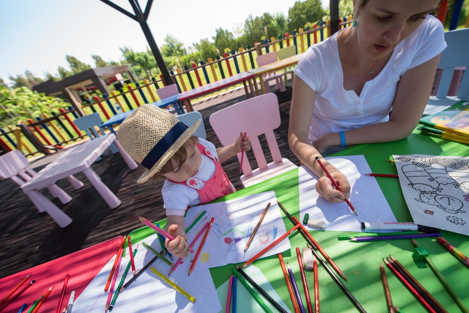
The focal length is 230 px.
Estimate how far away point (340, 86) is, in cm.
69.5
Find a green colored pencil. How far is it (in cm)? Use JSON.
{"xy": [376, 235], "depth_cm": 44.2}
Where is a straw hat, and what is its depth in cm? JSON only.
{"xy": [153, 137], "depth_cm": 55.8}
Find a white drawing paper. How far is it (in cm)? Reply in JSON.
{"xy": [235, 231], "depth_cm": 54.3}
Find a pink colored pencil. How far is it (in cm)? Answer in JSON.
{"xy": [190, 246], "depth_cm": 54.6}
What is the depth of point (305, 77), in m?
0.69
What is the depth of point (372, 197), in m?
0.50
